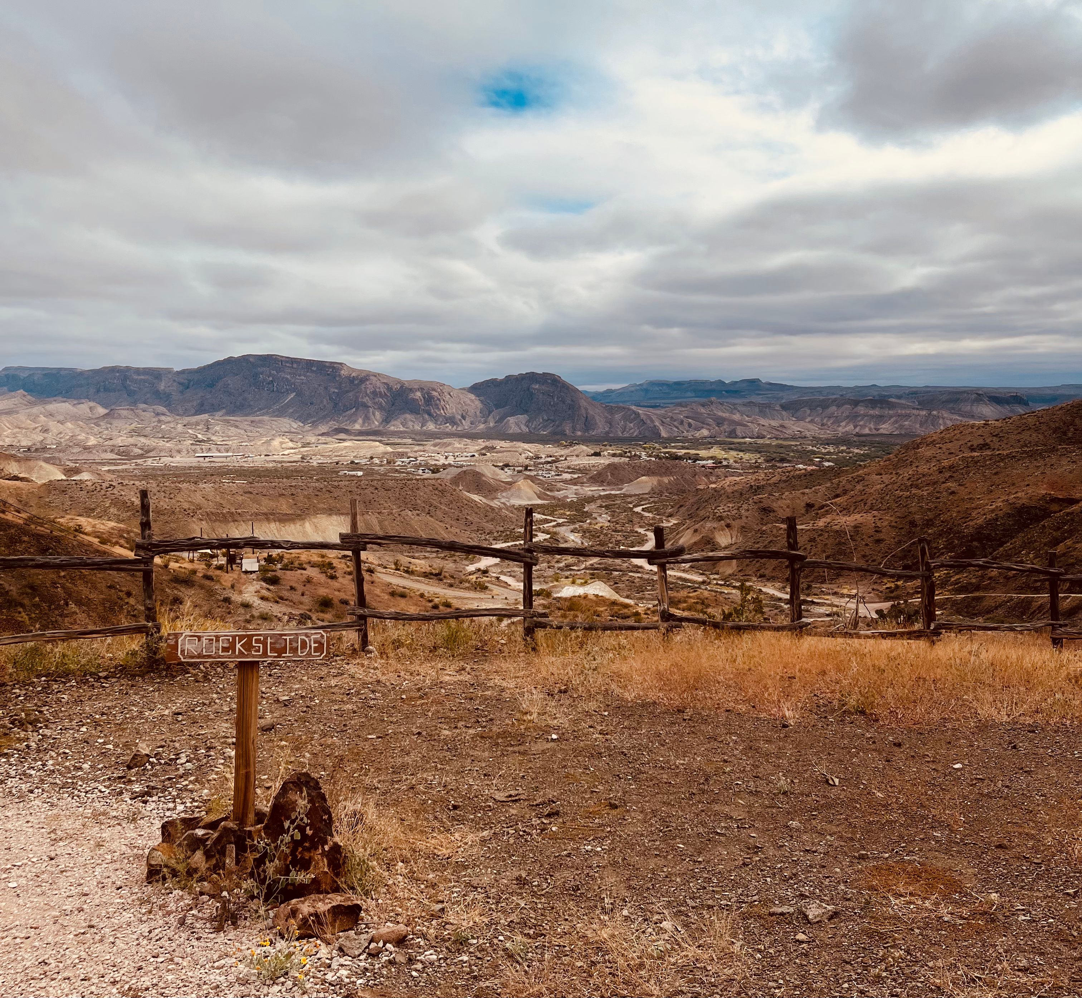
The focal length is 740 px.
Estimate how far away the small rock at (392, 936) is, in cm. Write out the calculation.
Endpoints: (374, 931), (407, 936)
Actual span: about 18.4 cm
Span in the image = sqrt((407 - 374)^2 + (936 - 931)^2) = 33 px
Depth = focal length * actual span / span in the image = 740 * 18.4 / 33 = 412.6 cm
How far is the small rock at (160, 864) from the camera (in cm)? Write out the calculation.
Endpoints: (159, 843), (159, 878)
Actual span: about 22.1 cm
Span in the image = 878 - 843 = 35 px
Depth = focal length * actual span / span in the image = 740 * 22.1 / 35 = 467.3 cm
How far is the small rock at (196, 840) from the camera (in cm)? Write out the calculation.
Endpoints: (182, 852), (212, 831)
Actual span: about 23.6 cm
Span in the image = sqrt((212 - 182)^2 + (852 - 831)^2) = 37 px
Depth = focal length * actual span / span in the image = 740 * 23.6 / 37 = 472.0 cm
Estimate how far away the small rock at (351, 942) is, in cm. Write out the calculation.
Endpoints: (335, 941), (371, 941)
Actual span: about 19.8 cm
Span in the image = 371 - 335 = 36 px
Depth = focal length * actual span / span in the image = 740 * 19.8 / 36 = 407.0 cm
